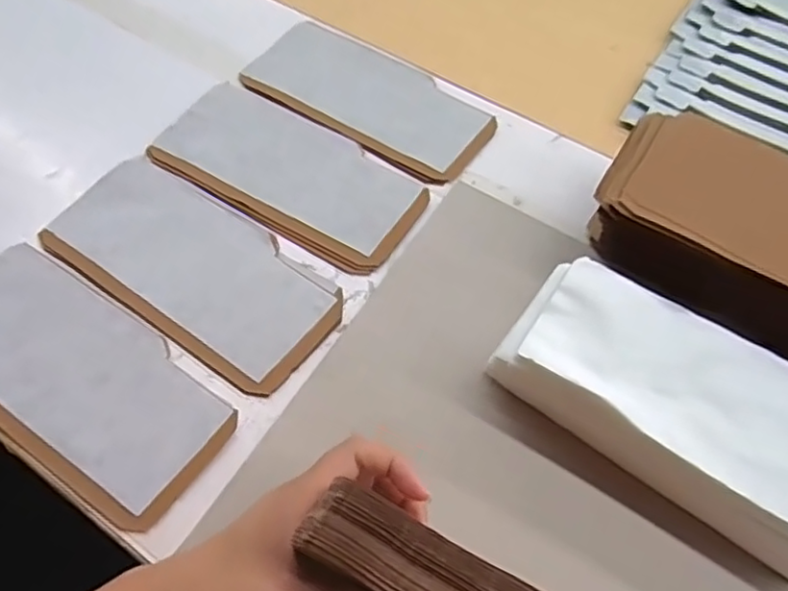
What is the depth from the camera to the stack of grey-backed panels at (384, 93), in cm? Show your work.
Opposite edges: (271, 46), (477, 154)
True span across the view ≈ 20.8 cm
Apparent span = √((477 - 271)² + (154 - 46)²) = 233 px
Focal length ≈ 640 px
Distance from the camera = focal length · true span / apparent span = 640 · 20.8 / 233 = 57.1 cm
